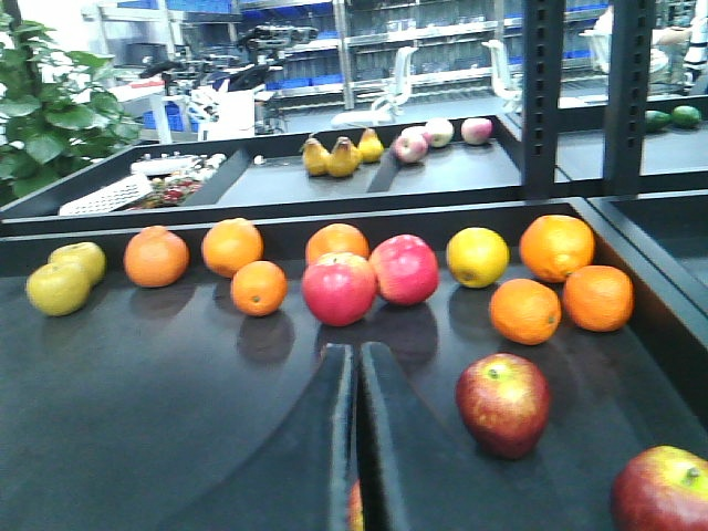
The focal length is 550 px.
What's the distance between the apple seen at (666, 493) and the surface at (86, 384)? I'd say 23.2 in.
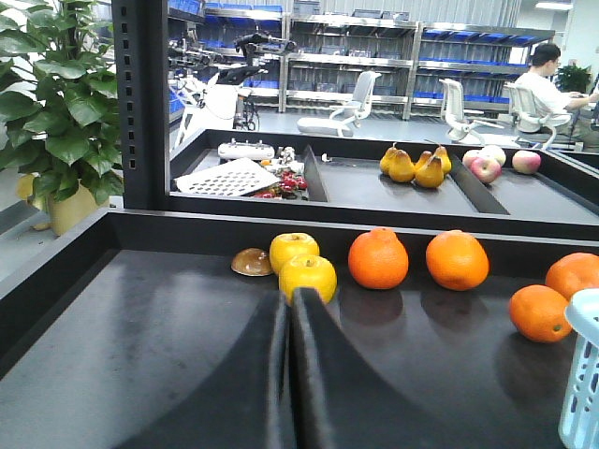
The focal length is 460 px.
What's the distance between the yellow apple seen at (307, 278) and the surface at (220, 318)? I'd say 5.1 in.
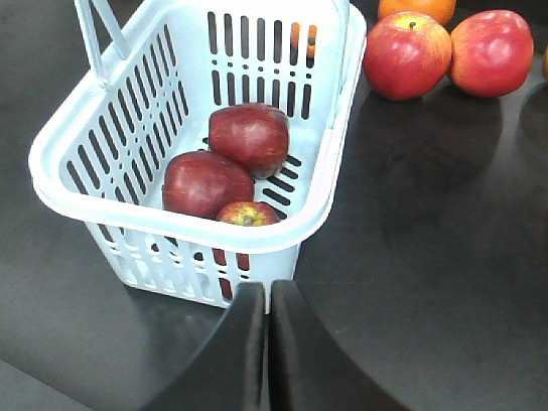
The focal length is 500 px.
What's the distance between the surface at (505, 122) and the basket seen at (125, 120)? I'd say 16.0 in.
